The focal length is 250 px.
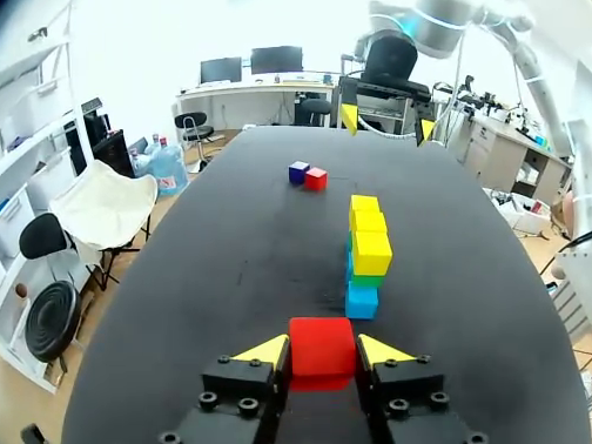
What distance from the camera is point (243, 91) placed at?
90.00 inches

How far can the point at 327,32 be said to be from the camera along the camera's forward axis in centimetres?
239.3

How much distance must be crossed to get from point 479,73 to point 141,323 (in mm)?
3633

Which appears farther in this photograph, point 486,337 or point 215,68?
point 215,68

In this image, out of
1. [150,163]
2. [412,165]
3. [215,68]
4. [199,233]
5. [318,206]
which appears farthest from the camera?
[215,68]

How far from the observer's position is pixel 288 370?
0.292 feet

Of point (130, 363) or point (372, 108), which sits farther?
point (372, 108)

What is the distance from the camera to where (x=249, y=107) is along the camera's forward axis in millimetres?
3180

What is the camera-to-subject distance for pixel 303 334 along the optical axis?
10.6 centimetres

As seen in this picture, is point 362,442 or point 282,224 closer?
point 362,442

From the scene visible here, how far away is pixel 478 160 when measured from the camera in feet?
5.420

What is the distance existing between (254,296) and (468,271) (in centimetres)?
30.2

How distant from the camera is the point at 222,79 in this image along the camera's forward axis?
2802 millimetres

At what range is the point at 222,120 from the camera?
3.326 meters

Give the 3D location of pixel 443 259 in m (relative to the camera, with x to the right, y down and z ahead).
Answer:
(0.217, 0.052, 0.317)

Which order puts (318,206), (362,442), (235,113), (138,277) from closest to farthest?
(362,442) < (138,277) < (318,206) < (235,113)

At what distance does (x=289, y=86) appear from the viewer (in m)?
2.209

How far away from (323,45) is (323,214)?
305.2 centimetres

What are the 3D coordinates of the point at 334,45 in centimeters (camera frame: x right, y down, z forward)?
(39.8, -221.9, 248.2)

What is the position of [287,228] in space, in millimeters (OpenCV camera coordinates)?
(-13, 10, 376)

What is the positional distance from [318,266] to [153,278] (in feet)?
0.760

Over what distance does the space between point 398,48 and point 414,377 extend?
353 mm

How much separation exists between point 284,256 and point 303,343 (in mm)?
228
